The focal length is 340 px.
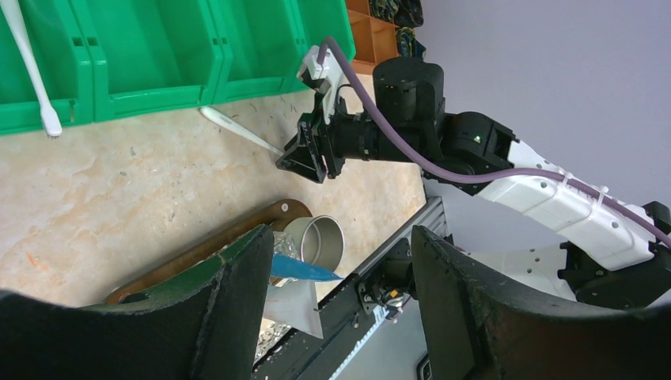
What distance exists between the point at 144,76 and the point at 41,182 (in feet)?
0.473

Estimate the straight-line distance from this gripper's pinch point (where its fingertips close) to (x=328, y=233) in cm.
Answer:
32.2

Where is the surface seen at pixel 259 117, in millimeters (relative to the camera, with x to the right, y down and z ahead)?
(-116, -103, 486)

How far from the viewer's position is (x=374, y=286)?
2.179ft

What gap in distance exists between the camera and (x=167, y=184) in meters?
0.386

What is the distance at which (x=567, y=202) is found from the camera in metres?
0.346

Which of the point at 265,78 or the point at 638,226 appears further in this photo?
the point at 265,78

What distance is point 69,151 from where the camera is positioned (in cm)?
31.8

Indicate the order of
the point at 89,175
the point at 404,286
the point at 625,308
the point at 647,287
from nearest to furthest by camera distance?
the point at 89,175 → the point at 647,287 → the point at 625,308 → the point at 404,286

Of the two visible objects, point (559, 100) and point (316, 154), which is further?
point (559, 100)

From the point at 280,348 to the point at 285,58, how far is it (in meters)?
0.410

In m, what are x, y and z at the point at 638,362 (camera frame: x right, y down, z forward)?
(0.035, 0.020, 0.040)

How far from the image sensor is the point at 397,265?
67.7 cm

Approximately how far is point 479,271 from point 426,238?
3.2cm

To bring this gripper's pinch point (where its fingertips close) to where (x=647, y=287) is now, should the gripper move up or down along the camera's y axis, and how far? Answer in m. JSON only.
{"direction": "down", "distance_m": 0.083}

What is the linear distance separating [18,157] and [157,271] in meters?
0.155

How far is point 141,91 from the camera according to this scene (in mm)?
327

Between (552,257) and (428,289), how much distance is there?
430 millimetres

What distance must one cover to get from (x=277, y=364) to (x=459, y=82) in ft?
2.189

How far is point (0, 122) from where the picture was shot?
0.257 m

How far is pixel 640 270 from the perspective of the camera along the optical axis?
0.349m

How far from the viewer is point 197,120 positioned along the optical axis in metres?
0.416

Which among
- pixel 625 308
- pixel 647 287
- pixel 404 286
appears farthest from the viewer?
pixel 404 286

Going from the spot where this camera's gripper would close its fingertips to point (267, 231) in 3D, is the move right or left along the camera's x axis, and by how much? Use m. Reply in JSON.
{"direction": "left", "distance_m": 0.030}

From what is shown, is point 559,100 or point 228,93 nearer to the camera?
point 228,93

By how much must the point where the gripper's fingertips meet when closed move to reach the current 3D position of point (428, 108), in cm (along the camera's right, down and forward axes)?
(8.7, -10.1, 19.0)

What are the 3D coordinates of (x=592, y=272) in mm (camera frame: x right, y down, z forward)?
(298, 98, 401)
